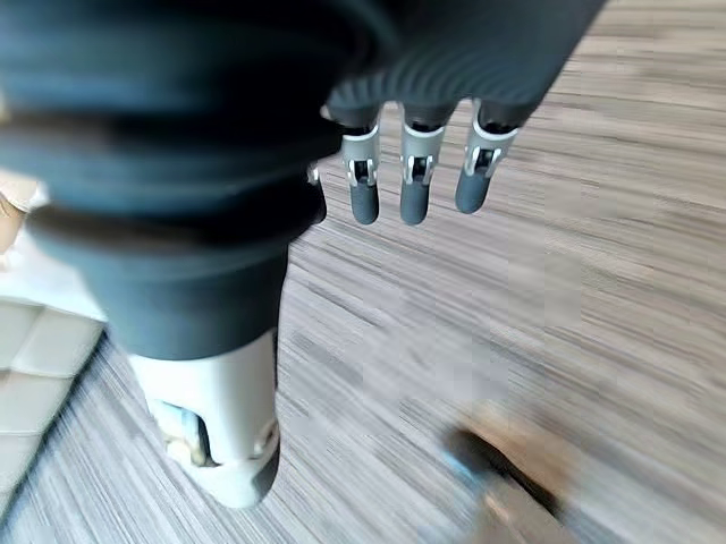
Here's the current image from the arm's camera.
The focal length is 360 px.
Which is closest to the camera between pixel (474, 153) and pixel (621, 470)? pixel (474, 153)
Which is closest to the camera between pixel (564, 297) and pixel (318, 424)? pixel (564, 297)
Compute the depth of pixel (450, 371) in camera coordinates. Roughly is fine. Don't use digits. sixty-four centimetres
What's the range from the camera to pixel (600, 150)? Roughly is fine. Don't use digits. sixty-four centimetres
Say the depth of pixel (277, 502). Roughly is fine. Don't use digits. seventy-two centimetres
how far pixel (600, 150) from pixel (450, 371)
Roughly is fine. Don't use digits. forty-eight centimetres
